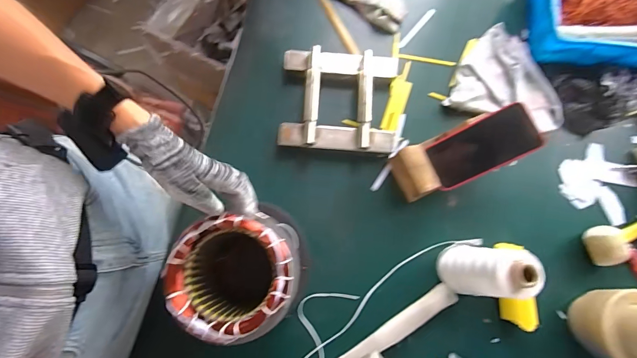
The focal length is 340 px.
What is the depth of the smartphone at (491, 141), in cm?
55.1
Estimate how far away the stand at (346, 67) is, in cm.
60.3
